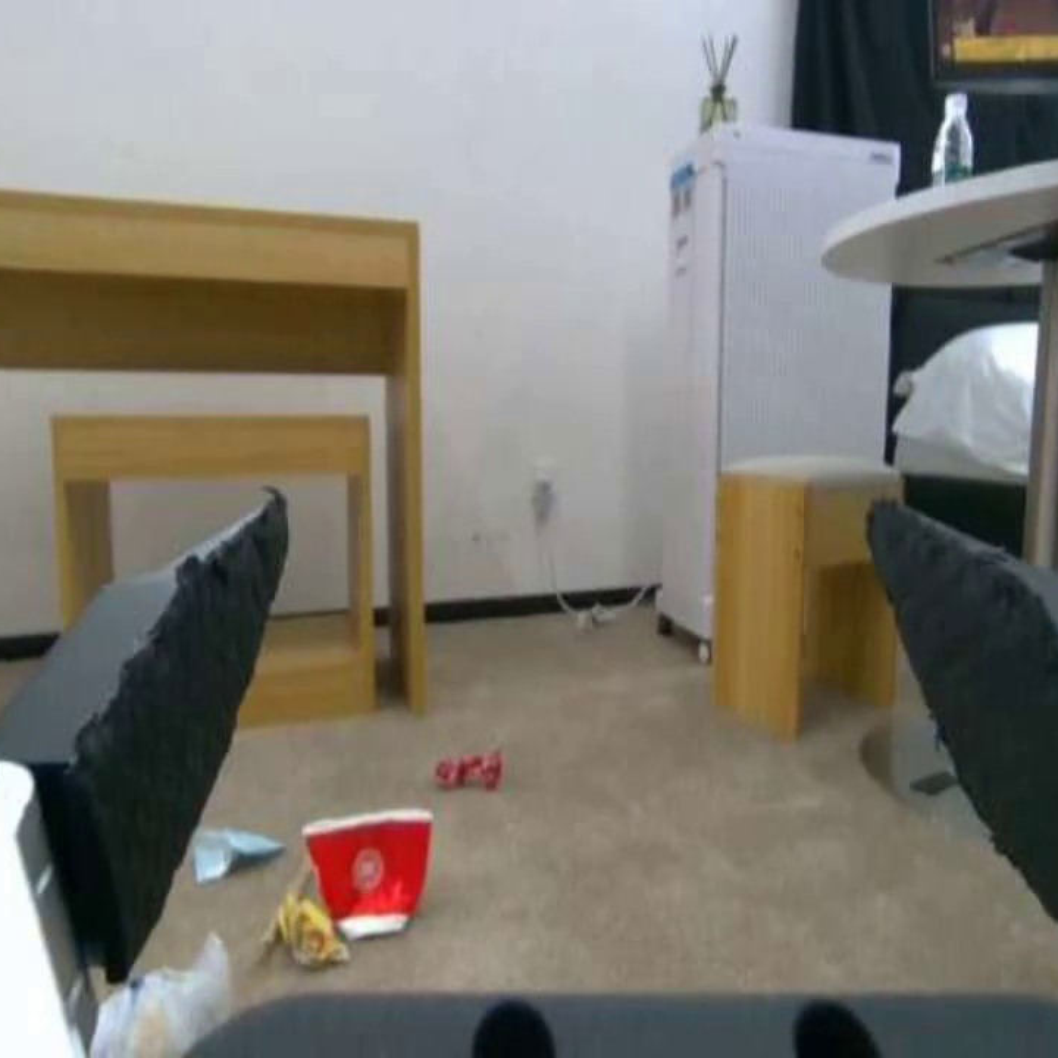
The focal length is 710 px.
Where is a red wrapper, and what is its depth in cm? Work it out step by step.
Location: (372, 857)
Edge pixels: (319, 882), (426, 867)
Size in the image = sqrt((426 - 319)**2 + (882 - 867)**2) = 108 px
Real size ~ 13.4 cm
Depth = focal length * real size / size in the image = 710 * 13.4 / 108 = 88.1 cm
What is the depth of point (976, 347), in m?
2.313
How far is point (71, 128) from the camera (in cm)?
181.9
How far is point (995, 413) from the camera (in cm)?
223.3
